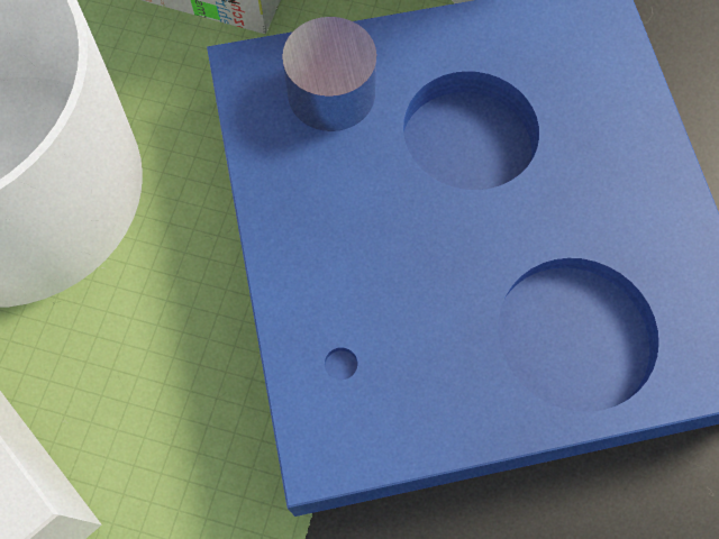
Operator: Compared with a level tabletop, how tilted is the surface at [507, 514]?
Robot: 0°
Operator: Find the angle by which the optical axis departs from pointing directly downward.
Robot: 21°
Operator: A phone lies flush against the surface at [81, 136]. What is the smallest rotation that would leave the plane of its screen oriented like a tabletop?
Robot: 89°
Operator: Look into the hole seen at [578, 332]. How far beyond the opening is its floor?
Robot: 0.008 metres
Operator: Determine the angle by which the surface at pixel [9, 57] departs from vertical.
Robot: 3°
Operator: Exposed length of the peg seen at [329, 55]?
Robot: 0.020 metres
